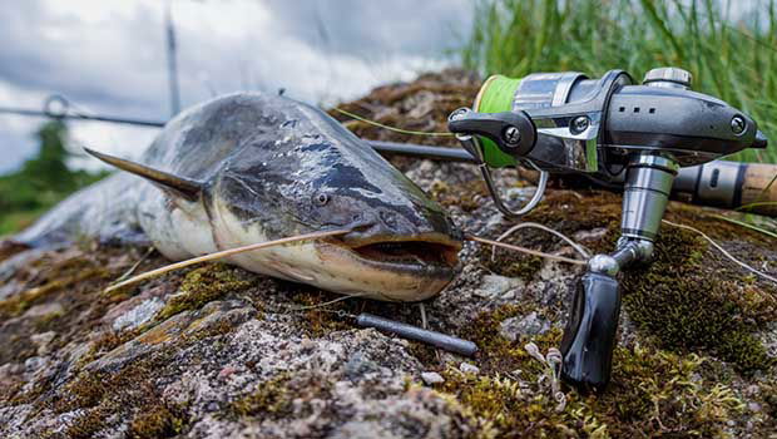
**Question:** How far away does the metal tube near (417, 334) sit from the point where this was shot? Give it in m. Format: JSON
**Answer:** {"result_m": 0.316}

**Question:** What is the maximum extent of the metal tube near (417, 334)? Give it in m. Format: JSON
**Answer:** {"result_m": 0.050}

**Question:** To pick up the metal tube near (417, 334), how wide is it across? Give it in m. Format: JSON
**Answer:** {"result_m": 0.005}

